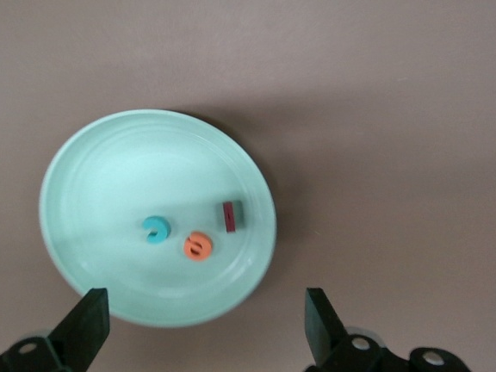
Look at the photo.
Prompt: How broad is the green plate (millimeters)?
Response: Around 197 millimetres across.

